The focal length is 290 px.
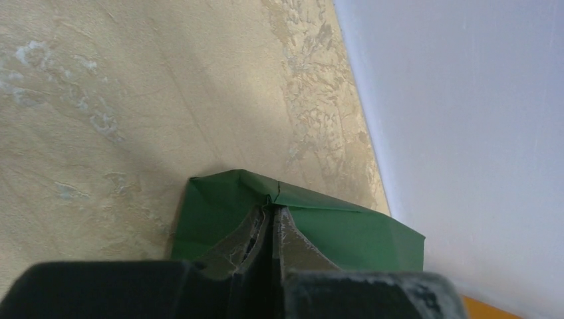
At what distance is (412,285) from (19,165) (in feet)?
0.526

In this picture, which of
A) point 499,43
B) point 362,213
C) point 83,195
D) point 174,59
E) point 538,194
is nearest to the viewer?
point 83,195

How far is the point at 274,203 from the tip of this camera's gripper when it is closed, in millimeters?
7

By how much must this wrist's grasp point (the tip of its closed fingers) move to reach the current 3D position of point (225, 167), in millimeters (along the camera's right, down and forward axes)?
(-36, -21, 54)

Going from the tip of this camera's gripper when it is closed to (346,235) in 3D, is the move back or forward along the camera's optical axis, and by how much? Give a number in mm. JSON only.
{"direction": "forward", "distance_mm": 38}

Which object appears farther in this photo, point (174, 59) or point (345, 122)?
point (345, 122)

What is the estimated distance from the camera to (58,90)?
0.428 ft

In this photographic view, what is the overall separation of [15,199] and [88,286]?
0.135 metres

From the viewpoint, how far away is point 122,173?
154 mm

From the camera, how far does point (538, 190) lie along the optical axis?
0.963ft

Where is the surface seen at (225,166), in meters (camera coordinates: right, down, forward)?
(-0.042, 0.003, 0.202)

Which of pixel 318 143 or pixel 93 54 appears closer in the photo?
pixel 93 54

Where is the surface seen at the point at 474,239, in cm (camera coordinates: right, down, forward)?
(26.0, 10.6, 39.1)

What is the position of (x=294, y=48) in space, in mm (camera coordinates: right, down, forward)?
(7, -95, 238)

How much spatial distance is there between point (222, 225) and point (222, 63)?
106 millimetres

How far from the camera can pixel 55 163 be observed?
0.133 meters

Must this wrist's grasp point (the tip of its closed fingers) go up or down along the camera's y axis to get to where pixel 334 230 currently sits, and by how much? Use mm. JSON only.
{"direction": "down", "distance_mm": 20}

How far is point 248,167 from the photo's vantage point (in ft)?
0.713

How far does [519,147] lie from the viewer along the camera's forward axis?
27.7 cm

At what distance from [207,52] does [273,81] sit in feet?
0.194

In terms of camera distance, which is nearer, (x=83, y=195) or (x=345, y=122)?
(x=83, y=195)

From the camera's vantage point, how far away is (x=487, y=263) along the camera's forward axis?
1.335ft

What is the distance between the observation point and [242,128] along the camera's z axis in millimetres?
209

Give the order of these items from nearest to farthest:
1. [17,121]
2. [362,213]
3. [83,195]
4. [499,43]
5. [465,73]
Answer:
[17,121] < [83,195] < [362,213] < [499,43] < [465,73]

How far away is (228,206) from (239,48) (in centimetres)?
10.8

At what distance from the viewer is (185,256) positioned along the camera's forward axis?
0.589ft

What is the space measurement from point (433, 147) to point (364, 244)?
0.205 metres
